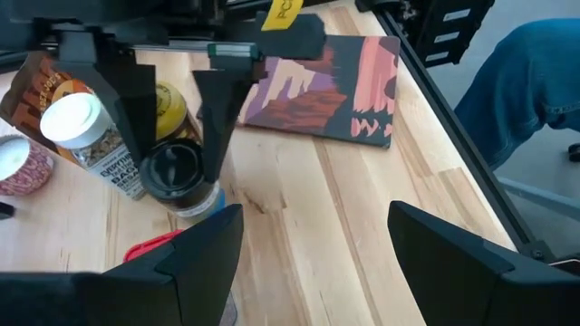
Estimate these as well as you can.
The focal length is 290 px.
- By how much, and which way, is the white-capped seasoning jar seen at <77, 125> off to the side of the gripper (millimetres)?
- 167 mm left to line up with the white-capped seasoning jar seen at <77, 125>.
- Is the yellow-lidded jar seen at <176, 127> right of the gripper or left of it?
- That's left.
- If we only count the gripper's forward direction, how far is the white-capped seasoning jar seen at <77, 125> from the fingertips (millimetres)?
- Estimated 112 mm.
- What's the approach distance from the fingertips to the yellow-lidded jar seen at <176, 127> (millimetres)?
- 120 mm more.
